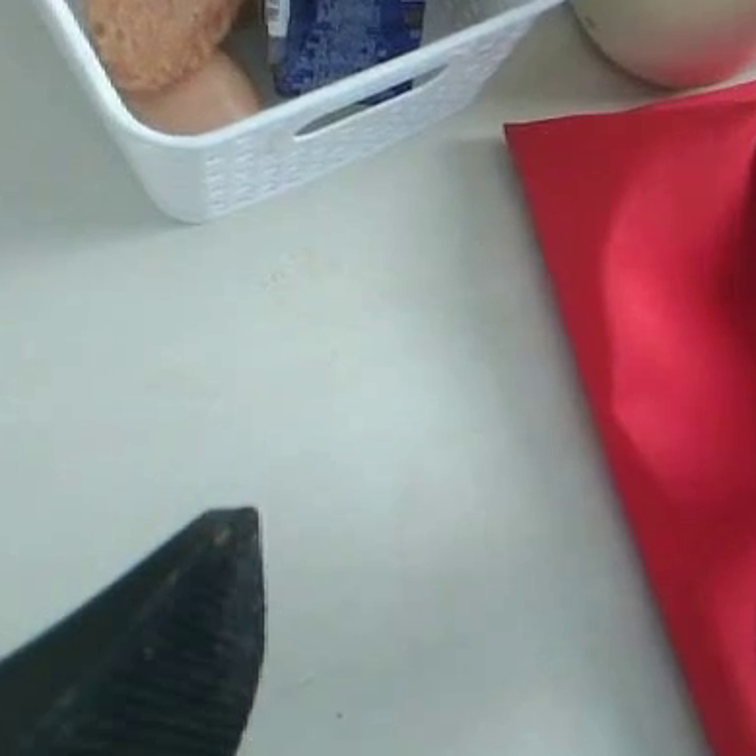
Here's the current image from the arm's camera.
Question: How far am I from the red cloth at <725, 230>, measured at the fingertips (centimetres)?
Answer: 26.8 cm

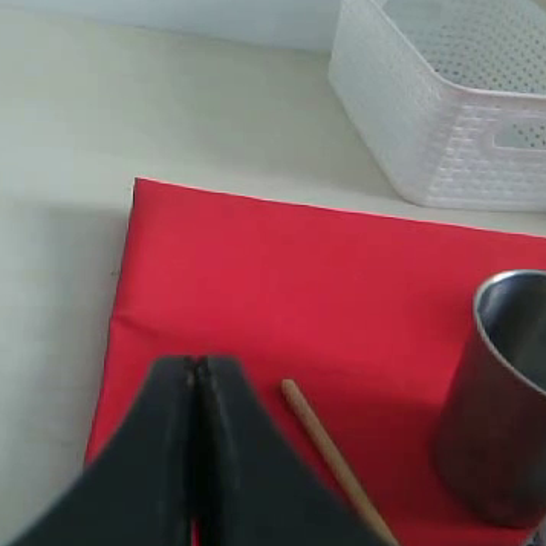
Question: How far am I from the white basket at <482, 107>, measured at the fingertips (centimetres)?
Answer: 37.4 cm

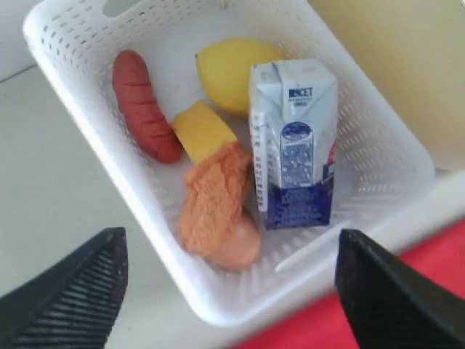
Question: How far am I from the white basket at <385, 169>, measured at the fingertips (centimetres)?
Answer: 14.1 cm

